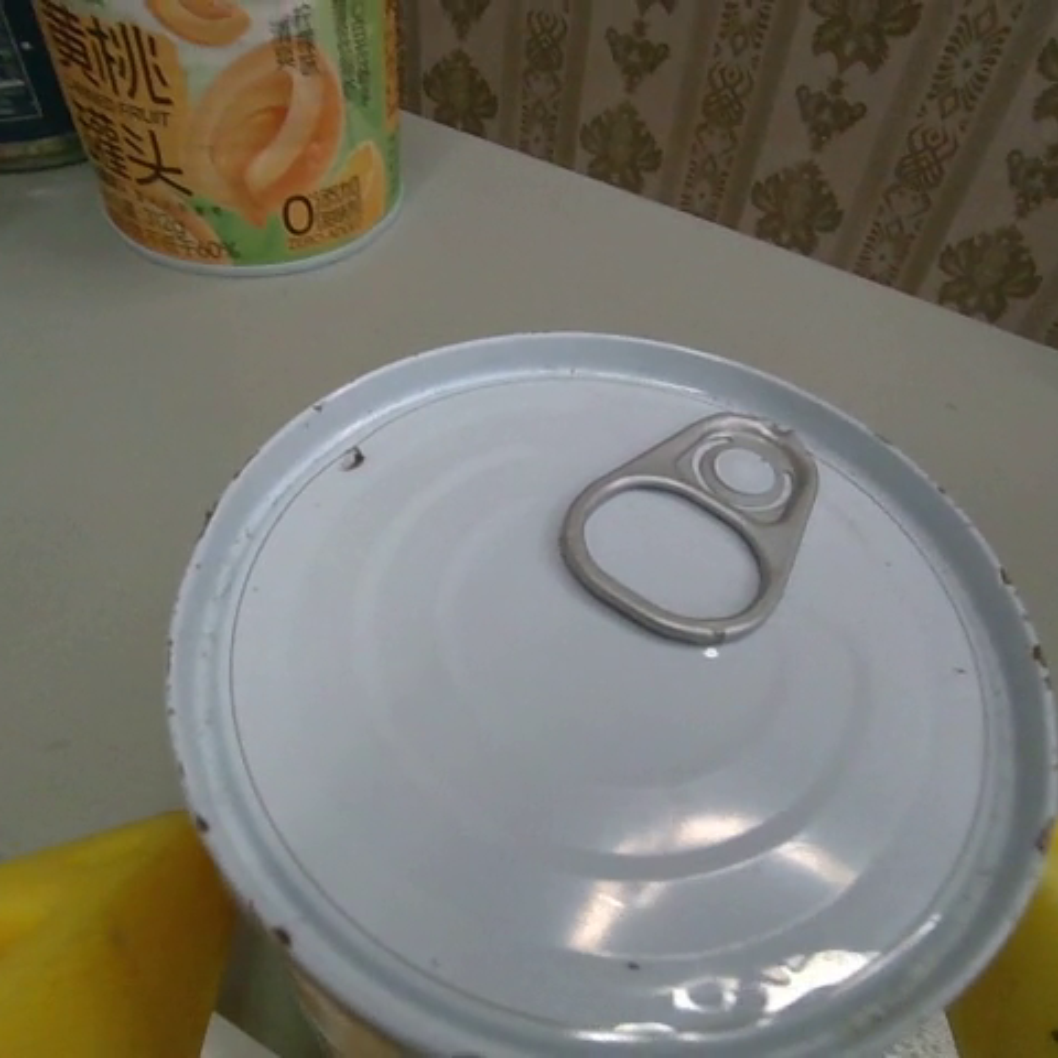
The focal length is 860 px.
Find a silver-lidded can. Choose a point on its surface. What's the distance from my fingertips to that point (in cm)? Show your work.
Where the fingertips would meet: pixel (572, 844), depth ≈ 9.4 cm
Silver-lidded can: pixel (609, 704), depth ≈ 7.2 cm
Ahead = object depth − fingertip depth = 7.2 − 9.4 = -2.2 cm
Right of the fingertips ≈ 0.3 cm
Down from the fingertips ≈ -2.0 cm
Distance = √(ahead² + right² + down²) = √((-2.2)² + 0.3² + (-2.0)²) = 3.0 cm
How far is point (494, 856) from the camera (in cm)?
6.4
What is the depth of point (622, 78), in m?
0.615
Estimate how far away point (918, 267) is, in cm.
60.9
